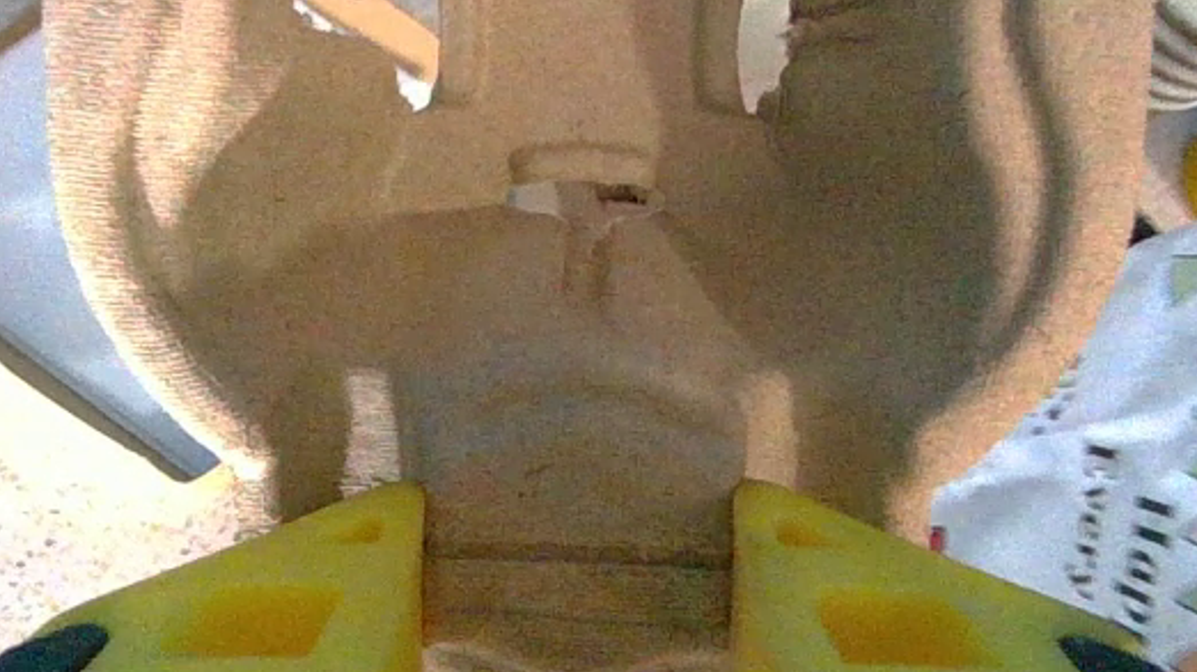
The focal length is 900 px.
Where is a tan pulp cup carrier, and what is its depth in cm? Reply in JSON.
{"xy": [822, 292], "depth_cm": 10.3}
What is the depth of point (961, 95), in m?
0.088
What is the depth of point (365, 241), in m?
0.109
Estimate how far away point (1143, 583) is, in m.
0.225
